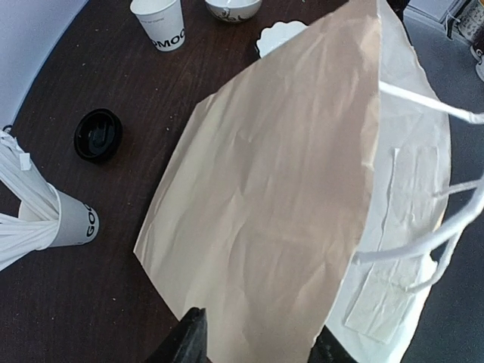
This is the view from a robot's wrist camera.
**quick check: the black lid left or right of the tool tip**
left

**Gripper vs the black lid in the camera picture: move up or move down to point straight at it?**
up

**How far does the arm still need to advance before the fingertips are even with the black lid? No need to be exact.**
~31 cm

